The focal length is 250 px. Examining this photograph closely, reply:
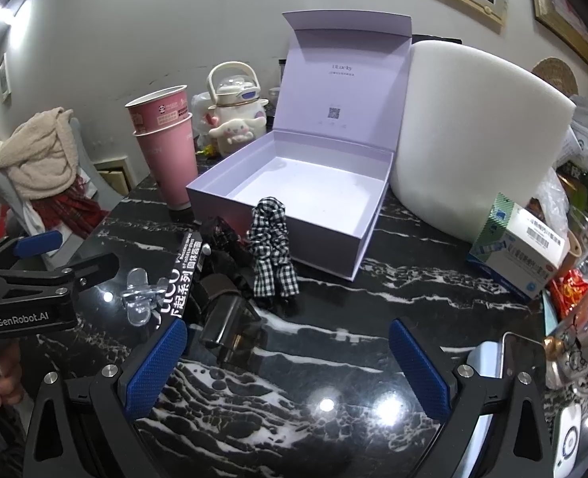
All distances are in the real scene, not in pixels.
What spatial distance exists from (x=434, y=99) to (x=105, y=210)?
1.056m

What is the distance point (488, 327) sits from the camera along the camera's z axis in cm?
19.1

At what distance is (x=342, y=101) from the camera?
14.17 inches

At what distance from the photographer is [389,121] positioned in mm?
338

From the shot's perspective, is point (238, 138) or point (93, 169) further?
point (93, 169)

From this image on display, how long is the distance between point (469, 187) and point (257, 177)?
322 mm

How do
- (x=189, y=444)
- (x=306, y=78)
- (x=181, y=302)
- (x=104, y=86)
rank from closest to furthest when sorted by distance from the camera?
(x=189, y=444) → (x=181, y=302) → (x=306, y=78) → (x=104, y=86)

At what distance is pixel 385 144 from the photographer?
351 millimetres

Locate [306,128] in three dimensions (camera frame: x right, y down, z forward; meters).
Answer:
(0.023, -0.192, 0.398)

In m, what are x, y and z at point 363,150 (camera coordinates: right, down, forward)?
(0.114, -0.144, 0.371)

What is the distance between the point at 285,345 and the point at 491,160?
298mm

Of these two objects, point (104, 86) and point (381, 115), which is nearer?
point (381, 115)

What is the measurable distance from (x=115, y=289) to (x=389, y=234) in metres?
0.352

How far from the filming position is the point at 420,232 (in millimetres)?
302

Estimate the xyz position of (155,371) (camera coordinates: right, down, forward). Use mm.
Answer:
(-53, 50, 73)

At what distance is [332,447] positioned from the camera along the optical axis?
132 millimetres

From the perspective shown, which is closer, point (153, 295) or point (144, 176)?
point (153, 295)

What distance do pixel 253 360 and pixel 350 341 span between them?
0.086m

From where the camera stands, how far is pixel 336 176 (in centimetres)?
39.8

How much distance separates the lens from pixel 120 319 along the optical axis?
0.209 m

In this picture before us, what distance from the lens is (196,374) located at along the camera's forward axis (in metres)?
0.175

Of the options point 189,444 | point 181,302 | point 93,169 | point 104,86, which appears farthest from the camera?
point 93,169

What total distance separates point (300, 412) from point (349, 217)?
0.240 metres
